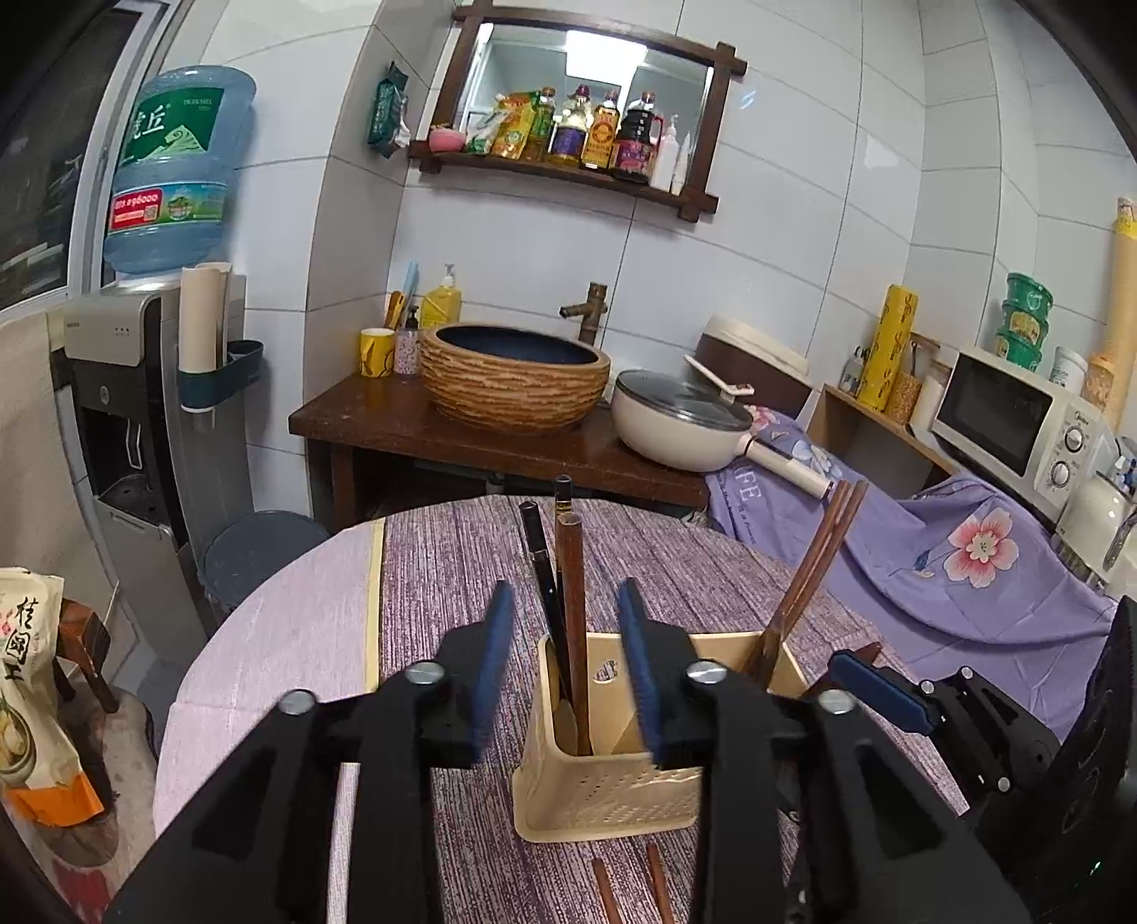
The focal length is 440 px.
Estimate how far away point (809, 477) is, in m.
0.70
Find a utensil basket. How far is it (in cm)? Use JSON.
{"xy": [610, 794], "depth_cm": 17.0}
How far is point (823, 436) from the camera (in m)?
1.19
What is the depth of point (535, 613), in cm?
41.4
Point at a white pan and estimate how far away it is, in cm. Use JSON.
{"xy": [673, 421], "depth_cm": 72.7}
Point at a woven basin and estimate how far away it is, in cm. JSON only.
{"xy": [507, 379], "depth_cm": 69.9}
